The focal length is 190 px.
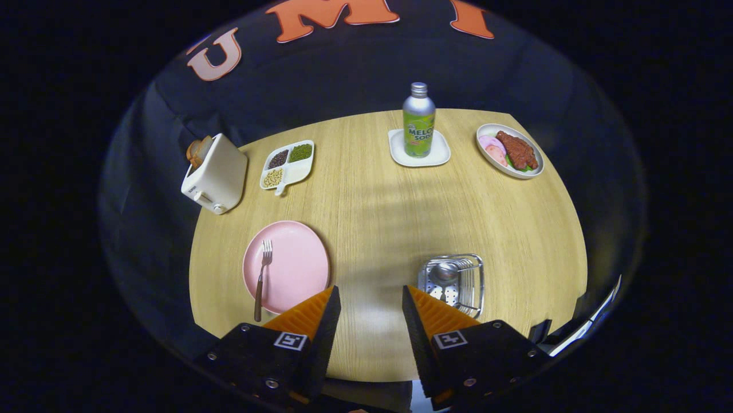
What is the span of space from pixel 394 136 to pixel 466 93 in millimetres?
417

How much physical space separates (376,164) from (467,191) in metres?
0.21

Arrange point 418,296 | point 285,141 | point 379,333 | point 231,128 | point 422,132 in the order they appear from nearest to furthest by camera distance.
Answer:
point 418,296 < point 379,333 < point 422,132 < point 285,141 < point 231,128

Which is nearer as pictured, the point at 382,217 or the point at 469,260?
the point at 469,260

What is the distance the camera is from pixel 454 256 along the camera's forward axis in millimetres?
271

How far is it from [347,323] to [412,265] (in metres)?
0.16

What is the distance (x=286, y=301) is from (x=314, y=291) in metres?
0.07

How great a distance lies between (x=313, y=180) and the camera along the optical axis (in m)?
0.42

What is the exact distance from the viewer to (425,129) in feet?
1.02

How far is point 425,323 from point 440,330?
11 mm

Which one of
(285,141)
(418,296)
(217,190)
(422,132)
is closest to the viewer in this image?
(418,296)

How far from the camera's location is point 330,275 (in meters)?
0.31

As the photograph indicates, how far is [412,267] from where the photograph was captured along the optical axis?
0.30 m

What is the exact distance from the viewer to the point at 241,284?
1.074 feet

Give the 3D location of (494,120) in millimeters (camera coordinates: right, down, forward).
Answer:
(399, -348, 440)

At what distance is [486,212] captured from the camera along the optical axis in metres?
0.32

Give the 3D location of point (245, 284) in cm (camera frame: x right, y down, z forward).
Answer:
(-25.7, 16.4, 29.5)

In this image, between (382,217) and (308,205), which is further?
(308,205)

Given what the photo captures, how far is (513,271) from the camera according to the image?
255 millimetres

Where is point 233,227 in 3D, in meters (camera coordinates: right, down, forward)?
(-0.370, 0.041, 0.403)

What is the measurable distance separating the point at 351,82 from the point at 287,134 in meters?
0.31

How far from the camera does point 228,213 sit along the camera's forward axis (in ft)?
1.41
